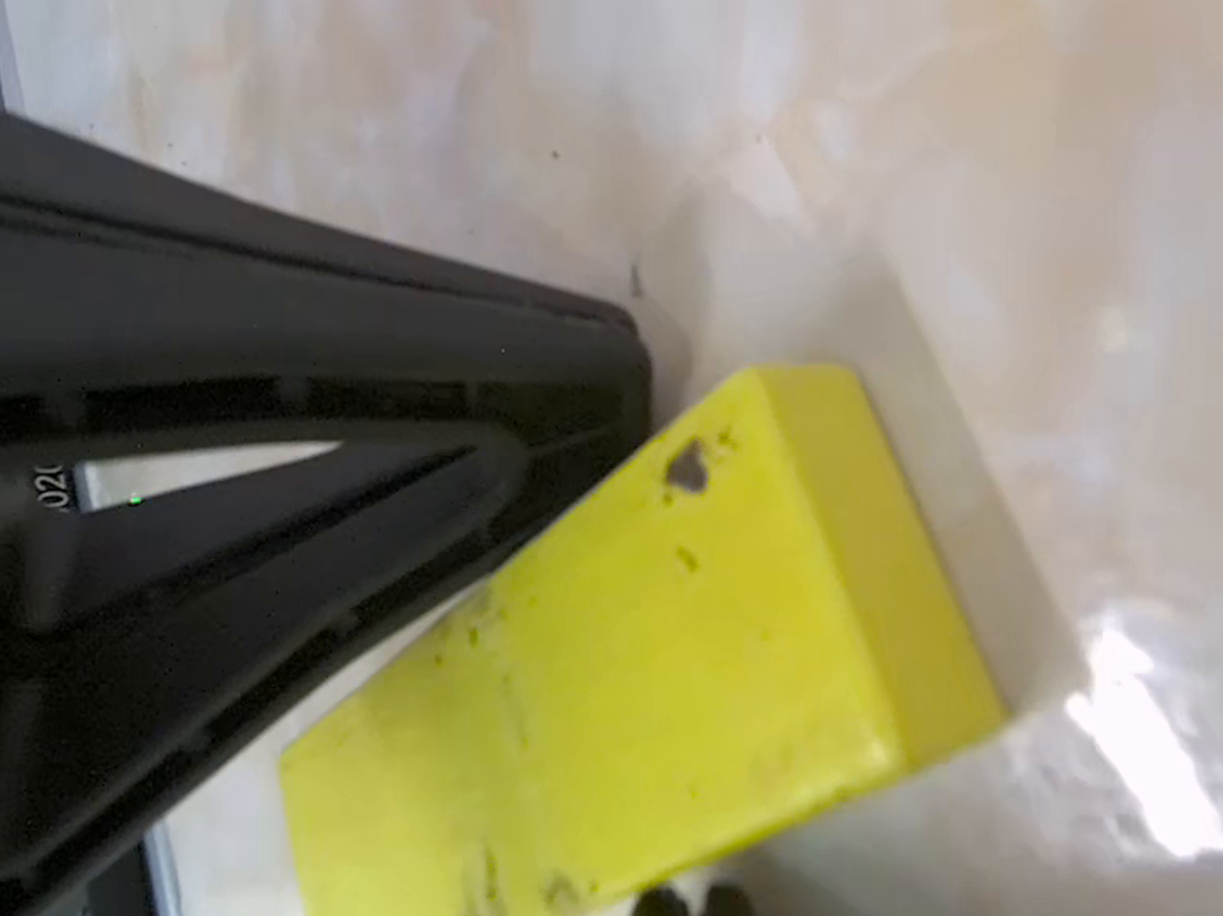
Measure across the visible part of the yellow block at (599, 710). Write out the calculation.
Real size: about 2.7 cm
Endpoints: (527, 548), (673, 873)
Apparent size = sqrt((673 - 527)^2 + (873 - 548)^2) = 356 px
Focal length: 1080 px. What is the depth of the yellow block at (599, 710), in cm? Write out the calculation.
Distance from the camera = focal length * real size / apparent size = 1080 * 2.7 / 356 = 8.2 cm
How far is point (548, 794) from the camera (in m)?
0.087
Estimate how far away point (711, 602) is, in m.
0.077
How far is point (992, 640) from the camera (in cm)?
8.0
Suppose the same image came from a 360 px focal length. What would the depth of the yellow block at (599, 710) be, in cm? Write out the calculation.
Distance from the camera = focal length * real size / apparent size = 360 * 2.7 / 356 = 2.7 cm
